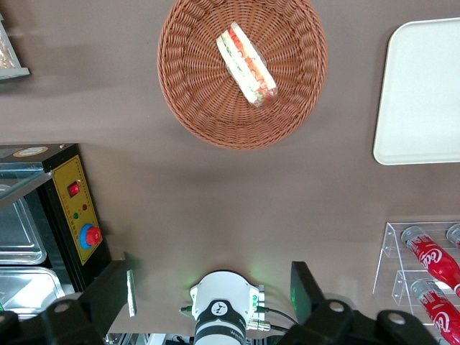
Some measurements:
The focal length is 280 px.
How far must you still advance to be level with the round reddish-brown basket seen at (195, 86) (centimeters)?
40.8 centimeters
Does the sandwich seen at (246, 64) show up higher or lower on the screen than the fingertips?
higher
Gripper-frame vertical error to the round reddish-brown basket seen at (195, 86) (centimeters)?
up by 16.1 centimeters
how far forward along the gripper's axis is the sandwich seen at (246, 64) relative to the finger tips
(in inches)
12.4 inches
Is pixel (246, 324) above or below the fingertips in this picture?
below
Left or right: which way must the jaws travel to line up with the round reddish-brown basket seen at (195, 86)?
left
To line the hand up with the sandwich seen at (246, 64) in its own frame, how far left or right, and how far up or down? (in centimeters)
right by 3.7 centimeters, up by 18.1 centimeters
